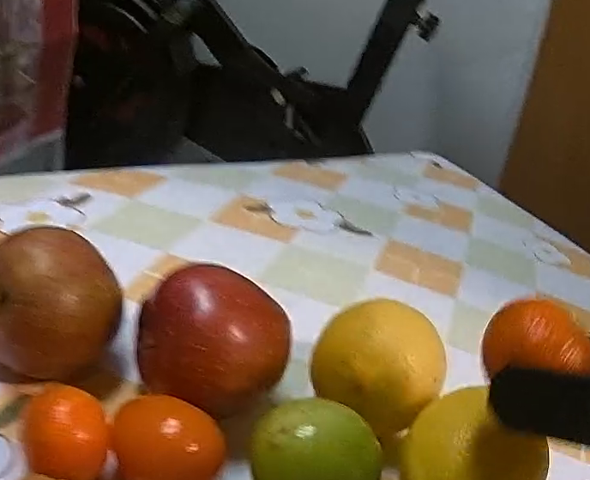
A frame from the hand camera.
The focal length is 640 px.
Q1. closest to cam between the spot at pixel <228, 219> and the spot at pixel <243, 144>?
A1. The closer one is the spot at pixel <228, 219>.

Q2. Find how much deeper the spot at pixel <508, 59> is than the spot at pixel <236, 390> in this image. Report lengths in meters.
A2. The spot at pixel <508, 59> is 1.12 meters farther back.

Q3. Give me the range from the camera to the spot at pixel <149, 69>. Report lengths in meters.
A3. The camera is 1.30 meters from the spot at pixel <149, 69>.

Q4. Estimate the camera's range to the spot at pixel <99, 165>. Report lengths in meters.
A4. The spot at pixel <99, 165> sits about 1.42 meters away.

